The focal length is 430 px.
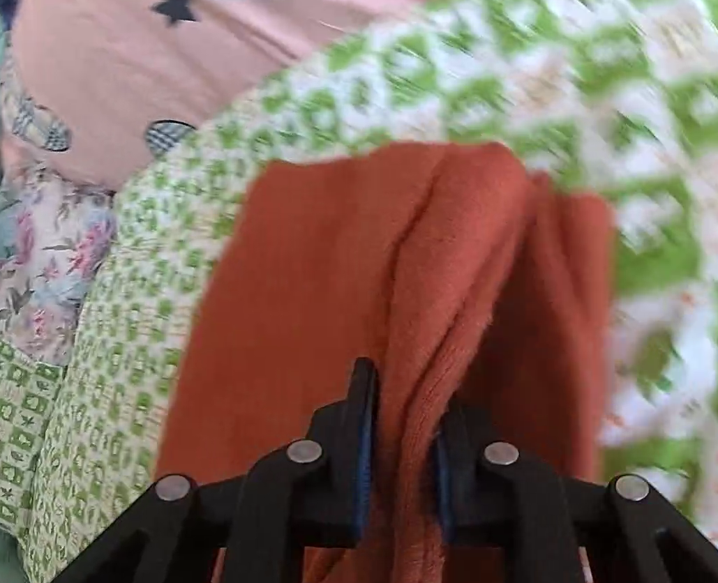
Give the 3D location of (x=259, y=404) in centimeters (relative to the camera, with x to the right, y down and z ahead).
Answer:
(-4.4, 5.0, 18.3)

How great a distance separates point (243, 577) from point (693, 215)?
0.157 metres

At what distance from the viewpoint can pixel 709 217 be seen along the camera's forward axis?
0.106 m

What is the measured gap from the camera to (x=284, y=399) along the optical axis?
0.174 m

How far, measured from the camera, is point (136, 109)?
0.422 m

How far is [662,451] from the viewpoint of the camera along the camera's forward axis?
10.5 centimetres

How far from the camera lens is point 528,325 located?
4.70 inches

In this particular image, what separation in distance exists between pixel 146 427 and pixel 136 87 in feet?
1.134

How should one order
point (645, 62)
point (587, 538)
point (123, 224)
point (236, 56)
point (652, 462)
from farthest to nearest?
point (123, 224)
point (236, 56)
point (645, 62)
point (652, 462)
point (587, 538)

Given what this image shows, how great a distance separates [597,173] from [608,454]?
0.346 ft

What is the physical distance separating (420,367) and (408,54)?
21.8 cm

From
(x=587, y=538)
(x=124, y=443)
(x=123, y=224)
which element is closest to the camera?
(x=587, y=538)

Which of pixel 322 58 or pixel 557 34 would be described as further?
pixel 322 58

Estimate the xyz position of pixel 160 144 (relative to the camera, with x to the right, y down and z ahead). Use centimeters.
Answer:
(-25.7, -18.2, 48.6)

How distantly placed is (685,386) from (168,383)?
0.360m

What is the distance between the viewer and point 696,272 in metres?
0.107

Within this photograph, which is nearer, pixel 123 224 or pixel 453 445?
pixel 453 445

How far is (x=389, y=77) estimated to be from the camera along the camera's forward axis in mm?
249

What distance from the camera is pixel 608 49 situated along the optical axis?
0.511ft

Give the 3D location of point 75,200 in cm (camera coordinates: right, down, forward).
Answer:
(-50.5, -14.8, 62.6)

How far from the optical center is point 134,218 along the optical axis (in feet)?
1.748

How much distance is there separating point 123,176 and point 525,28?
1.983 feet
